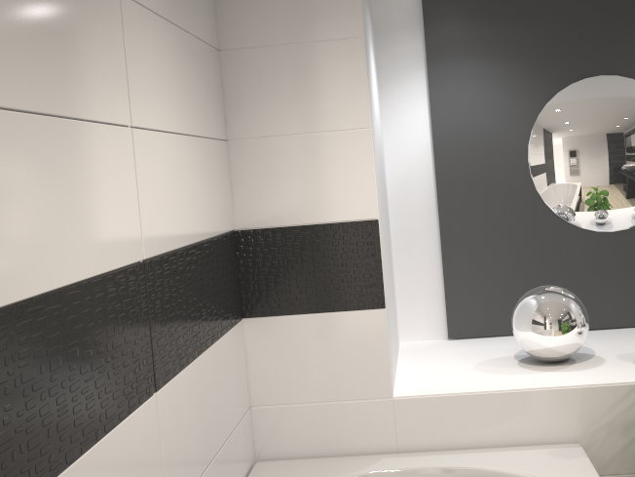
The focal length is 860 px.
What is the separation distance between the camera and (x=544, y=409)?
2648mm

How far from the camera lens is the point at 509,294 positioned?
344 cm

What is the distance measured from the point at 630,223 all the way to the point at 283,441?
1626mm

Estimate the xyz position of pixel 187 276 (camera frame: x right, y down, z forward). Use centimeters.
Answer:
(-32, 9, 215)

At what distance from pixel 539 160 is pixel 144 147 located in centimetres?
195

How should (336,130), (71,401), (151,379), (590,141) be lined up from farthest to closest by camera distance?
(590,141)
(336,130)
(151,379)
(71,401)

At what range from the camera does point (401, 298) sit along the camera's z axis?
3524mm

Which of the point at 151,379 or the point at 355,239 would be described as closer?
the point at 151,379

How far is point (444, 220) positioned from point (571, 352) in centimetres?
80

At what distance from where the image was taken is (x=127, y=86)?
1.80m

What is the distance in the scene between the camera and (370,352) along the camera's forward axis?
2699 mm

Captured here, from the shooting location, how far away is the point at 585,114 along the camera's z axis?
10.9 ft

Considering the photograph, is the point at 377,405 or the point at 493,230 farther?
the point at 493,230

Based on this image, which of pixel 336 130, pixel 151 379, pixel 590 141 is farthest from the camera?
pixel 590 141

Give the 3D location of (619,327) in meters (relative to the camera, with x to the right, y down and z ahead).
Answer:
(1.21, 0.36, 3.43)

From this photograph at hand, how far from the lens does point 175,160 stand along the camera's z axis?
2118 millimetres

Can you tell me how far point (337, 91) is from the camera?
8.68 ft

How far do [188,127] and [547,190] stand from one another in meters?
1.68

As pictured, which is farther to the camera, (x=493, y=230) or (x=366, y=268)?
(x=493, y=230)

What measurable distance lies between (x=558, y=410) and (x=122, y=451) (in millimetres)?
1497

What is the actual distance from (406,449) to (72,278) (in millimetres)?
1538

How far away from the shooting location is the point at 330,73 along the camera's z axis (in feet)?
8.67

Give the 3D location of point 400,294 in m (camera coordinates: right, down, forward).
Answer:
(0.34, 0.23, 3.52)
